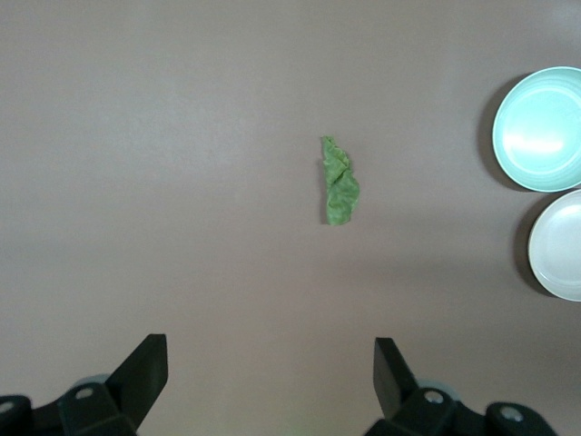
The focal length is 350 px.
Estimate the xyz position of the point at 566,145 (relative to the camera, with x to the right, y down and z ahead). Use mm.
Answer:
(462, -129, 591)

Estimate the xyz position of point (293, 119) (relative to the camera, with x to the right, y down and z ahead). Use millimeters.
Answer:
(1, -175, 600)

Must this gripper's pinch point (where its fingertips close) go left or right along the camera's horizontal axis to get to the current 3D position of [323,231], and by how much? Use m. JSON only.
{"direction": "right", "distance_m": 0.064}

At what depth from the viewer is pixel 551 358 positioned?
65.5 centimetres

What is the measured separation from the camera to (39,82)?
23.55 inches

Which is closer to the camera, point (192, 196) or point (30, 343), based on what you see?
point (192, 196)

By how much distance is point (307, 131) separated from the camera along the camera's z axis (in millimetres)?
603

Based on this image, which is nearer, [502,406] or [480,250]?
[502,406]

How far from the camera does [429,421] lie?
0.306ft

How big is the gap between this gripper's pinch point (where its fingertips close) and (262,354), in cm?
53.8

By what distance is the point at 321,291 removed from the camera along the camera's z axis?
2.115ft

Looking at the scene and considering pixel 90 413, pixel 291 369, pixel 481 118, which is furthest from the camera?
pixel 291 369

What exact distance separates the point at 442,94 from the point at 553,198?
0.268 m

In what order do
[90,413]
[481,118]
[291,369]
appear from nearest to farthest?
[90,413] → [481,118] → [291,369]

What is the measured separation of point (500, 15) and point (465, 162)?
9.41 inches

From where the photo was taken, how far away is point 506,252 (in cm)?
62.7

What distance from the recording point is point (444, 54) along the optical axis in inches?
22.82

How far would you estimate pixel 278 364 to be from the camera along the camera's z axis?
668mm

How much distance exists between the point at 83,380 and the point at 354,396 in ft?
1.731

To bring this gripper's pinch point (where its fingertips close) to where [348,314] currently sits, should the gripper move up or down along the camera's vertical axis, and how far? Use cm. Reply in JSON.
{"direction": "down", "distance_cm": 10.9}

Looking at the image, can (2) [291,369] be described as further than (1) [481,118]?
Yes

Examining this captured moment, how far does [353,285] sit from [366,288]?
0.94 inches

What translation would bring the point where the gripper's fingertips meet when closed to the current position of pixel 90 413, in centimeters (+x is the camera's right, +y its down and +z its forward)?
(-4.5, -1.0, -6.9)

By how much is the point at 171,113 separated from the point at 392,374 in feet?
1.937

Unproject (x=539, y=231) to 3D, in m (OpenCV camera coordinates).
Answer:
(0.431, 0.016, 0.610)

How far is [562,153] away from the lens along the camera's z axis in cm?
59.3

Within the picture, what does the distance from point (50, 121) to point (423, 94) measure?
2.113 ft
